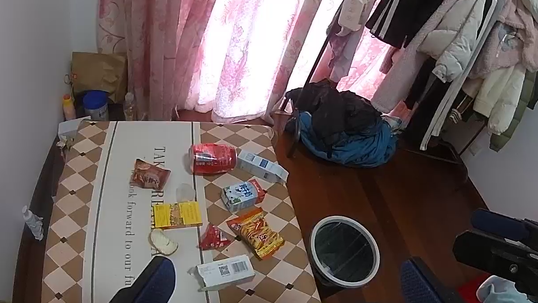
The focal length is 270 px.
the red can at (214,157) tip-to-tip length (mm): 112
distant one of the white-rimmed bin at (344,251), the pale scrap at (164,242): white-rimmed bin
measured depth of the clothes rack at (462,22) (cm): 84
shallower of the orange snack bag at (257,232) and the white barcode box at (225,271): white barcode box
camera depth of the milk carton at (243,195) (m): 0.59
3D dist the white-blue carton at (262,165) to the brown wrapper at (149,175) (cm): 27
